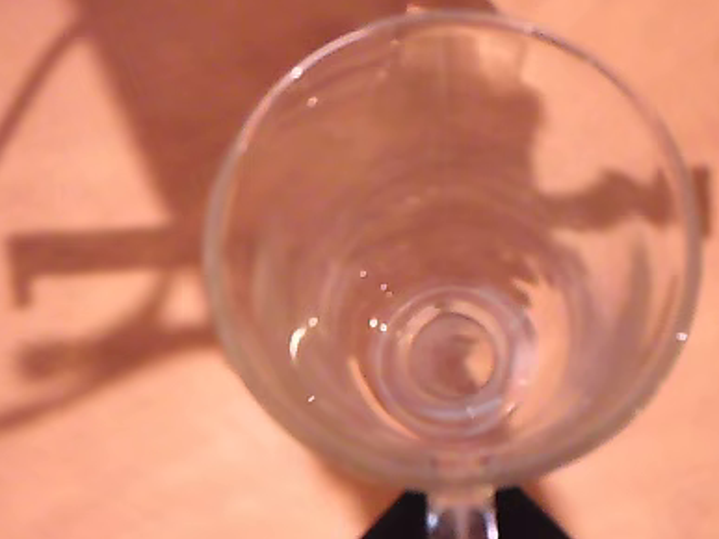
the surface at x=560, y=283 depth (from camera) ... 134 mm.
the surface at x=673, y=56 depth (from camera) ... 232 mm.
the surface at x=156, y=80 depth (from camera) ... 241 mm.
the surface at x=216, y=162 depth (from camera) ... 241 mm.
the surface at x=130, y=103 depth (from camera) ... 241 mm.
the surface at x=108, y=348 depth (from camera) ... 245 mm.
